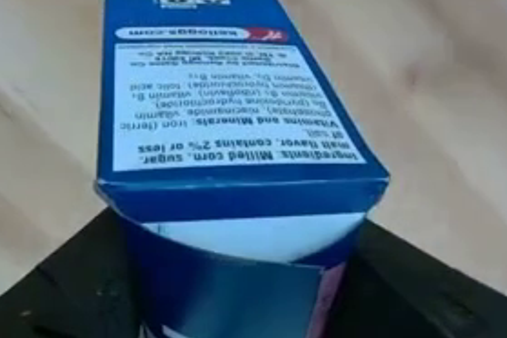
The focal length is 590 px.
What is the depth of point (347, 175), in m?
0.081
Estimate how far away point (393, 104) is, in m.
0.269
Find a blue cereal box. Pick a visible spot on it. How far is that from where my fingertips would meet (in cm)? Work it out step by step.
Where the fingertips would meet: at (240, 227), depth ≈ 10.9 cm
Blue cereal box: at (244, 175), depth ≈ 8.1 cm
Ahead = object depth − fingertip depth = 8.1 − 10.9 = -2.8 cm
Right of the fingertips ≈ -0.2 cm
Down from the fingertips ≈ -1.2 cm
Straight-line distance = √(ahead² + right² + down²) = √((-2.8)² + (-0.2)² + (-1.2)²) = 3.1 cm
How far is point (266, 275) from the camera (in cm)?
8.0
